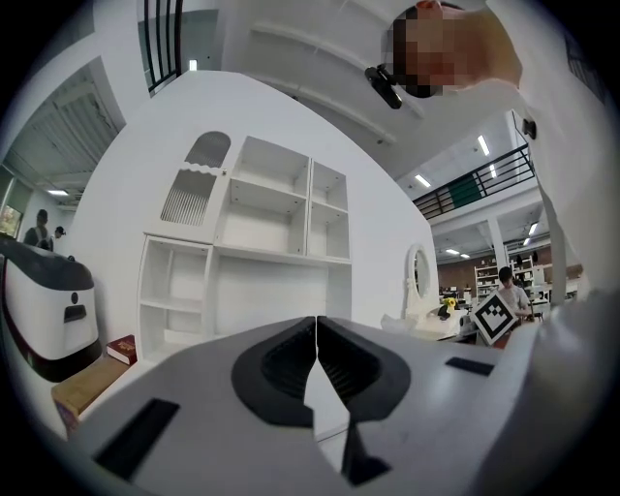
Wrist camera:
camera-to-point column 232, row 243 distance (centimeters): 76.1
viewer distance to point column 270, row 225 (centimeters): 88.6
farther item, point column 375, row 306 vs point column 195, row 174: point column 375, row 306
viewer distance to point column 309, row 151 (centimeters): 117.2
